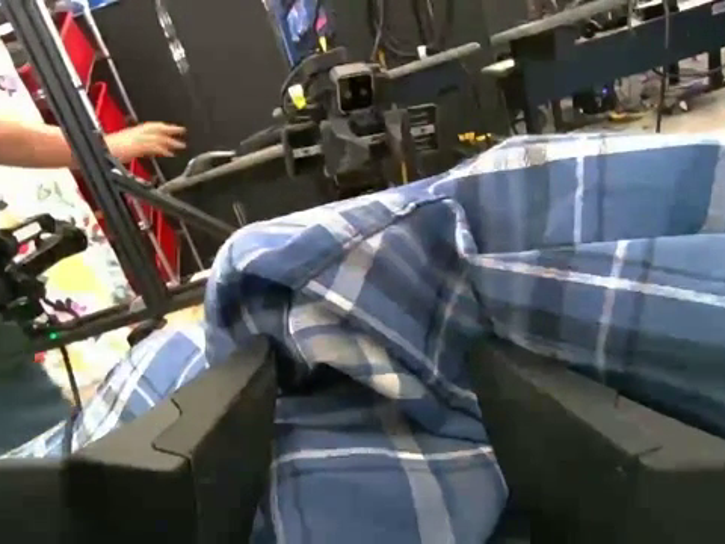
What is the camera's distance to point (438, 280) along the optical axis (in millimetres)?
107

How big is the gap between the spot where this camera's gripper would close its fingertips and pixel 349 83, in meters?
0.528

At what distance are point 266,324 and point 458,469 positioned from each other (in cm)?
4.9

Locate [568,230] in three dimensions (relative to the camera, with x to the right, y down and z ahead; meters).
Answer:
(0.040, -0.008, 0.098)

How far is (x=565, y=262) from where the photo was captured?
92 mm

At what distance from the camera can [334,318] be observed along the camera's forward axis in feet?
0.330

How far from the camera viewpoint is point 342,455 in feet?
0.317

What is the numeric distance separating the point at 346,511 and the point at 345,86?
0.552m

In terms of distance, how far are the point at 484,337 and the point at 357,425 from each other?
0.107 ft

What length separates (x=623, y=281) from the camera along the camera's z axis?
3.45 inches

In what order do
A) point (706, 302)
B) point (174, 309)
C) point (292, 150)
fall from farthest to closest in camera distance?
point (174, 309)
point (292, 150)
point (706, 302)

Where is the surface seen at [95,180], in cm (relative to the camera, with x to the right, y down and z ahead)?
(-39.1, -13.4, 68.9)

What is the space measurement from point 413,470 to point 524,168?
0.064m

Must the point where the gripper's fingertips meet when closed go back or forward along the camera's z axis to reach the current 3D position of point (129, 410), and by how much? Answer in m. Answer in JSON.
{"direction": "forward", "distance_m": 0.064}

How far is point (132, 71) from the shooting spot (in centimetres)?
231.4

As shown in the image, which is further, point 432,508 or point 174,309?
point 174,309

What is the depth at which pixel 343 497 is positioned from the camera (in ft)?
0.311

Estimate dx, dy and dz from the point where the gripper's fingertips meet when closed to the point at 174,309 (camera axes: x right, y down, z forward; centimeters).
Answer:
(-31.7, 4.3, 68.3)

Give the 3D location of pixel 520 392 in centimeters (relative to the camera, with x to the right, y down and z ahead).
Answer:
(2.7, 2.1, 8.6)

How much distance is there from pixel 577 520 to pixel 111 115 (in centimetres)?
271.0

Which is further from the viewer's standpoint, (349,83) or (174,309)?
(174,309)

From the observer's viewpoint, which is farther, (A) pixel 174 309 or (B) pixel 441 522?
(A) pixel 174 309

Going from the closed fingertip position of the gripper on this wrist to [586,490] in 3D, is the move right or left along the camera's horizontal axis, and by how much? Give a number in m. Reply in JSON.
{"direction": "right", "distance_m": 0.027}

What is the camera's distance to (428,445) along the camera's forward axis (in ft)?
0.333

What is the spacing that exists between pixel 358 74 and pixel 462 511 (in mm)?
555

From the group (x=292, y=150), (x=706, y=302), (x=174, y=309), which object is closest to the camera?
(x=706, y=302)

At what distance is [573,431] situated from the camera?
7.1 centimetres
